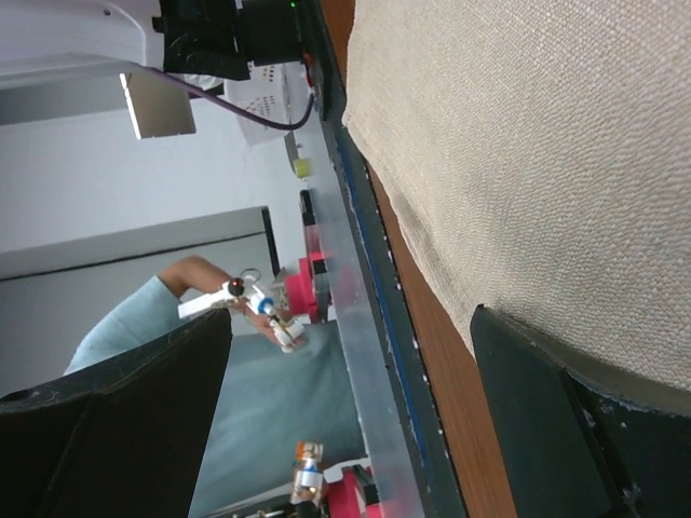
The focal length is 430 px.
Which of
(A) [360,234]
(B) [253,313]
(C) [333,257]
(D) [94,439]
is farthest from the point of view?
(B) [253,313]

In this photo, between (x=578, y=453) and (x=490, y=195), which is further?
(x=490, y=195)

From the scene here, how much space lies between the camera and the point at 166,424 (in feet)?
0.328

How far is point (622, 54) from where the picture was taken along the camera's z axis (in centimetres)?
7.6

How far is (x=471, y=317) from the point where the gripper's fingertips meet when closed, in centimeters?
4.9

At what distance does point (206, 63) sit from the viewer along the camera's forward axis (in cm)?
40.3

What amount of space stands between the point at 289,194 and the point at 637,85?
2.598 metres

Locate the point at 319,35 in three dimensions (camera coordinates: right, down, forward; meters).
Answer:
(-0.032, -0.211, 0.385)

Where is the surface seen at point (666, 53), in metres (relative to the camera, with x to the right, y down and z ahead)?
(0.051, -0.034, 0.068)

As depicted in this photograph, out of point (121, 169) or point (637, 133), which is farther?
point (121, 169)

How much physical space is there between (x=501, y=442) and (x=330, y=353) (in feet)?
3.074

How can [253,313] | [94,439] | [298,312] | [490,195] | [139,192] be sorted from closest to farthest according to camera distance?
1. [94,439]
2. [490,195]
3. [253,313]
4. [298,312]
5. [139,192]

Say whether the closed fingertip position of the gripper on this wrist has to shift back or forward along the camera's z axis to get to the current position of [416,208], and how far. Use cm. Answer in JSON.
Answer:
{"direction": "forward", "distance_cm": 5.6}

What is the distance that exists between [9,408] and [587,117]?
0.380ft

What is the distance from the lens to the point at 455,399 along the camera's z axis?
230 millimetres

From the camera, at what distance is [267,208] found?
2560 millimetres

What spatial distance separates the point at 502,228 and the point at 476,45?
55 millimetres

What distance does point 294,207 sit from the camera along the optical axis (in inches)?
101.70

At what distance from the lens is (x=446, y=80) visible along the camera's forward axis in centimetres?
15.0

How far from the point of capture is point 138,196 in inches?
98.02

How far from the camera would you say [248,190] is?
101.49 inches

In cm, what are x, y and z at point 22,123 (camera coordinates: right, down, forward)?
(-202.0, -86.5, 255.2)

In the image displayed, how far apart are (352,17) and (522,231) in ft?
0.750

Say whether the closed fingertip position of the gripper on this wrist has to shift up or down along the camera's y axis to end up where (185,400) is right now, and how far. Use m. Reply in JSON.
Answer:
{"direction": "down", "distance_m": 0.018}

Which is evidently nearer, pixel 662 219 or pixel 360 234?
pixel 662 219

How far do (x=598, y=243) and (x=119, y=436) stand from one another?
0.106 metres

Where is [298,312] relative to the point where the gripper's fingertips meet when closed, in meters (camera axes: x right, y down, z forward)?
(-0.142, 0.103, 0.951)
